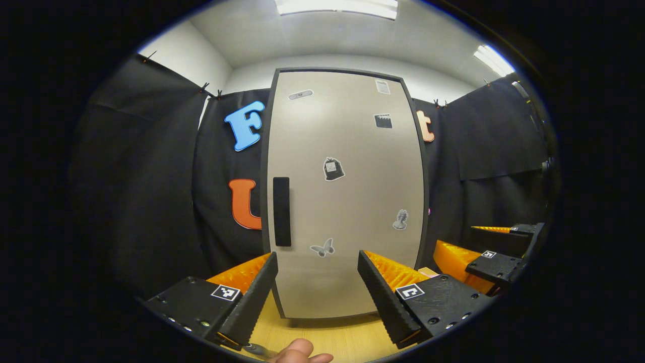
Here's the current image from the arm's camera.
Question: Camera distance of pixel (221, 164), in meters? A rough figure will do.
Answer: I'd estimate 0.75m.

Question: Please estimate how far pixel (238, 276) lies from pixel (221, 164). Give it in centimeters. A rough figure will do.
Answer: About 85cm.

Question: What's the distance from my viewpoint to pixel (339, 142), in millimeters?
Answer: It's roughly 312mm from the lens.

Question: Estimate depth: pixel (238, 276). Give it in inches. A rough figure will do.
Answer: I'd say 3in.

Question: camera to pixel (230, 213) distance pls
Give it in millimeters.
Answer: Depth: 704mm.

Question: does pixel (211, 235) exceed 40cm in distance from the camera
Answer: yep

